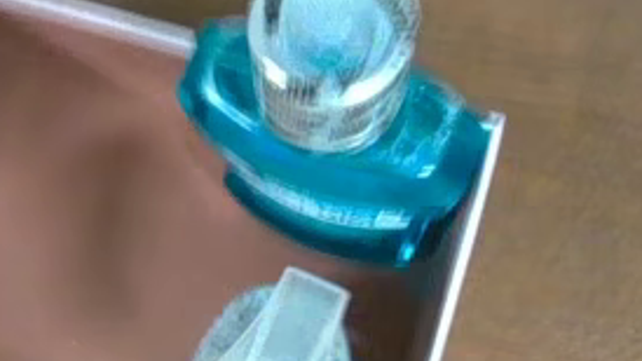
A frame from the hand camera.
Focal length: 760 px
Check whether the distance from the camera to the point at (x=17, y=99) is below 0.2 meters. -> no
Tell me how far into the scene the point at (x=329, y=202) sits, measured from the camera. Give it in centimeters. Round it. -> 20 centimeters
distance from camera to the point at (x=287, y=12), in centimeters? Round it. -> 14 centimeters
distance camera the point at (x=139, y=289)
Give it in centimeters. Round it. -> 30 centimeters
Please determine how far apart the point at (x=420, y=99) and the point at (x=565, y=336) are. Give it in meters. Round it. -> 0.16 meters
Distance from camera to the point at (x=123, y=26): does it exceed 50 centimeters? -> no
